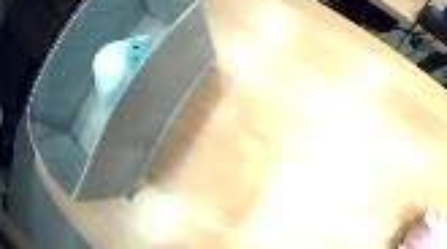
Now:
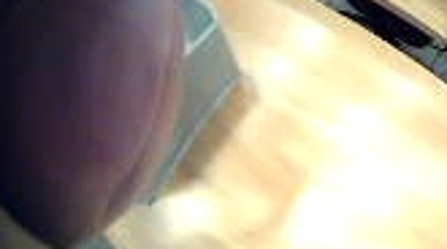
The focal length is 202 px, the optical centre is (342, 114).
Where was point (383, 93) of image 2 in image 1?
[354, 72]
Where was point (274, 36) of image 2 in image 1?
[247, 19]
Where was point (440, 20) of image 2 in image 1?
[405, 4]
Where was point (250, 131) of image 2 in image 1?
[227, 112]
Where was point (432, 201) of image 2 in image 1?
[405, 172]
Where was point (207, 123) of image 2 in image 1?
[185, 103]
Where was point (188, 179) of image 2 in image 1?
[168, 165]
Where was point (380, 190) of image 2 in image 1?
[357, 163]
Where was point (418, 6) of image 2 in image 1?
out of view
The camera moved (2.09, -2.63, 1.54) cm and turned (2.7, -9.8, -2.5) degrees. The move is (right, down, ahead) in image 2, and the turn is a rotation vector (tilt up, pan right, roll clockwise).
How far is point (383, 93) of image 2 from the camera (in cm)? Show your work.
Same point in image 1: (354, 72)
Lens distortion: small
With the camera's turn undone = (354, 72) rotated by (-2.7, 9.8, 2.5) degrees = (391, 82)
Parallax in y = 82 - 93 = -11 px
Pixels from centre = 82 - 114 = -32 px
Depth = (focal length * move down - pixels from centre * move ahead) / parallax = (202 * (-2.63) - (-32) * 1.54) / (-11) = (-531.26 - (-49.28)) / (-11) = -481.98 / (-11) = 43.8 cm
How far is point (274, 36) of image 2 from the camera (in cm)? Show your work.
Same point in image 1: (247, 19)
Lens distortion: too large to triangulate
Estimated depth ≈ 42.7 cm
